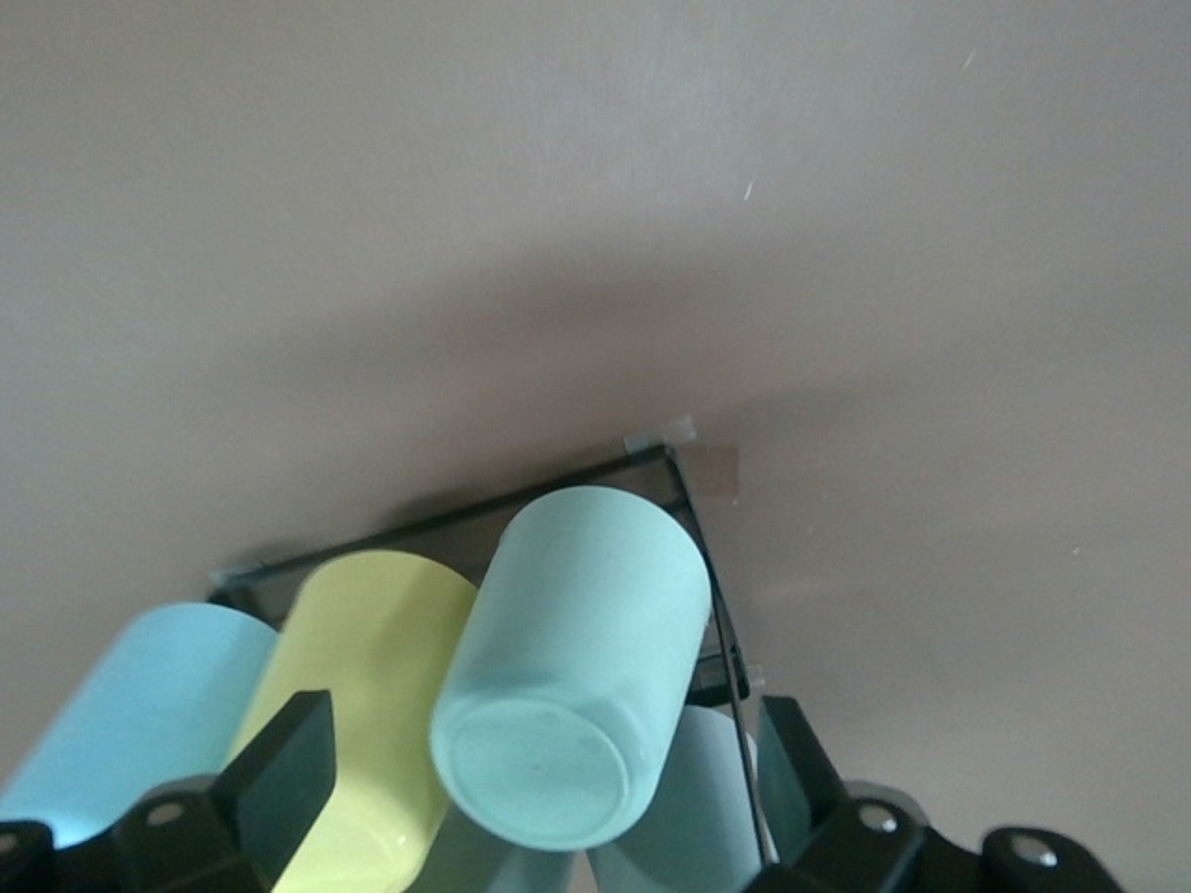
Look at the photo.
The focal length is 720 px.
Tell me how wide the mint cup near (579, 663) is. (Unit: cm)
6.1 cm
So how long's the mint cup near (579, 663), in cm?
10.1 cm
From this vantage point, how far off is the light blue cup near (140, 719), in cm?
21.3 cm
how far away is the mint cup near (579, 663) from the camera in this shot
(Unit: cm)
17.4 cm
